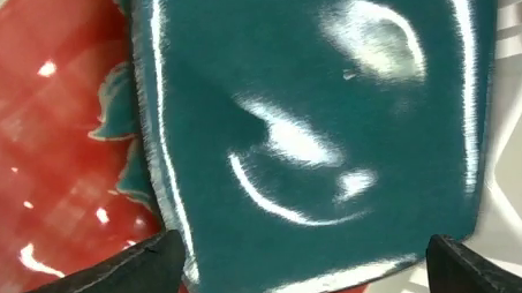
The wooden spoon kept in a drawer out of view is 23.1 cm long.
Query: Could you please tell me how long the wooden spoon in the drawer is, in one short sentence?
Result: The wooden spoon is 23.1 cm long.
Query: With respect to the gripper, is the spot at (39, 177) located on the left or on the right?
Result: left
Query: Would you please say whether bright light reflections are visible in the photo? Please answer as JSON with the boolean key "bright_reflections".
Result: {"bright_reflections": true}
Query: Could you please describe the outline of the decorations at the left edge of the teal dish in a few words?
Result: Leaf-like, with pointed edges
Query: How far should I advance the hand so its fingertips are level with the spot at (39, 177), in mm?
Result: 34
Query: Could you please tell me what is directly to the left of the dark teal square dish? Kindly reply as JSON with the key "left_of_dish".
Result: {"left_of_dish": "a red surface with green shapes on it"}
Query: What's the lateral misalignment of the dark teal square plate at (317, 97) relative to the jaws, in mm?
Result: 4 to the right
